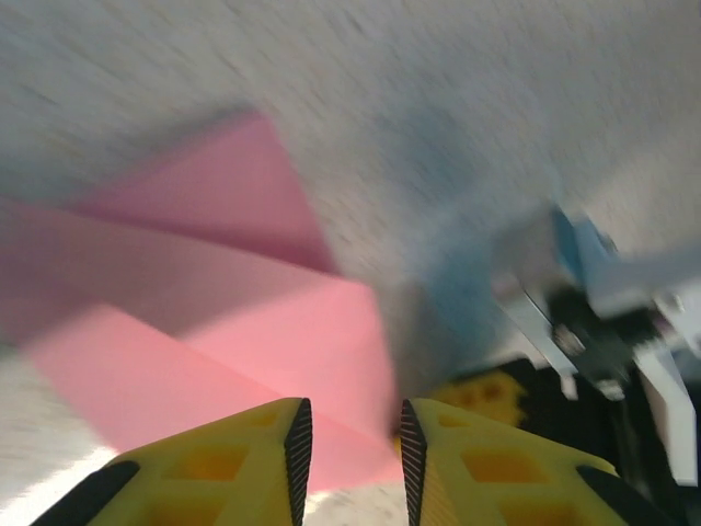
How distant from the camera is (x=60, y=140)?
112 millimetres

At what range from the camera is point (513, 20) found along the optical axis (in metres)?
0.220

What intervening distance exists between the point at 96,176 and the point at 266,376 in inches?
3.36

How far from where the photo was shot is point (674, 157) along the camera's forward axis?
369mm

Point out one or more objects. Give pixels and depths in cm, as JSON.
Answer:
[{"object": "layered pink paper", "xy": [274, 317], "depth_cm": 15.5}]

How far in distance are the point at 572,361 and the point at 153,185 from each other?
0.433 ft

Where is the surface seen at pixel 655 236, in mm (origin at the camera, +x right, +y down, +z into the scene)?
(261, -23, 361)

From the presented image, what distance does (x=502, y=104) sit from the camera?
0.725 feet

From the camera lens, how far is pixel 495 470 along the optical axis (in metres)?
0.071

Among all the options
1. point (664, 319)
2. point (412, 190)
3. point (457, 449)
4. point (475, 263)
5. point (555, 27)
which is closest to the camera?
point (457, 449)

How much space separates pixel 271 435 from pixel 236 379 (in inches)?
3.24

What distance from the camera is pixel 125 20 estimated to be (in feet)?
0.388

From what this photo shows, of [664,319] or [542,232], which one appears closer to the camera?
[664,319]

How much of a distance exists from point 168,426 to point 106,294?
0.155 ft

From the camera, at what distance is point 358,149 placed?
0.170 meters

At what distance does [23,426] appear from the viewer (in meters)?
0.113

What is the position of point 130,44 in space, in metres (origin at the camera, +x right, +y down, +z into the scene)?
(-0.062, -0.062, 0.120)

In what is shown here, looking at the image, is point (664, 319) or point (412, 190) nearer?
point (664, 319)
